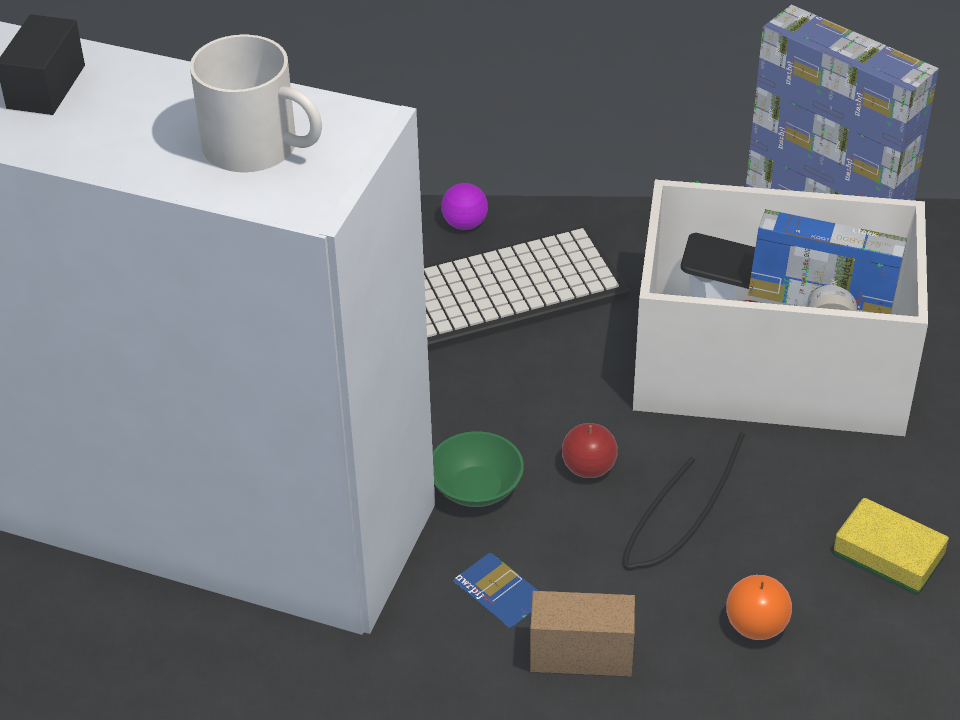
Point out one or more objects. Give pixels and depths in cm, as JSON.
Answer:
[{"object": "sponge", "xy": [890, 545], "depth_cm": 194.8}]

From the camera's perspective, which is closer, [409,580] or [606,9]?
[409,580]

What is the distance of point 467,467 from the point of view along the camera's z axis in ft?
6.797

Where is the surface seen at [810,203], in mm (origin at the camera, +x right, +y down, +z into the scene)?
(370, -175, 2136)

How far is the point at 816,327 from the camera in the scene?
2.008 metres

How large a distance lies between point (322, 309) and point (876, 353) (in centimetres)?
69.0

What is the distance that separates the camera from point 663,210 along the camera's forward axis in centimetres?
217.5

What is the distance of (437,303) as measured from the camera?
2241 mm

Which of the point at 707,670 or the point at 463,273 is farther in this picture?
the point at 463,273

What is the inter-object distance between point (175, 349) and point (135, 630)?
36.0 cm

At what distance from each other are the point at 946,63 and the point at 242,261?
2.346 metres

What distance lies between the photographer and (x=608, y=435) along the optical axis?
6.694 ft

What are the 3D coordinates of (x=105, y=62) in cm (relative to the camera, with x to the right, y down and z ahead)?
(-33.9, -26.9, 173.0)

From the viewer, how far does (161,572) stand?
77.51 inches

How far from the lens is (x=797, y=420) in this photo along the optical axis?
210.8 centimetres

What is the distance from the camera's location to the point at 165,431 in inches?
70.97

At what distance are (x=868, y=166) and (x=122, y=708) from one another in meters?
1.019

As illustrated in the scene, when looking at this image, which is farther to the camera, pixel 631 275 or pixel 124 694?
pixel 631 275
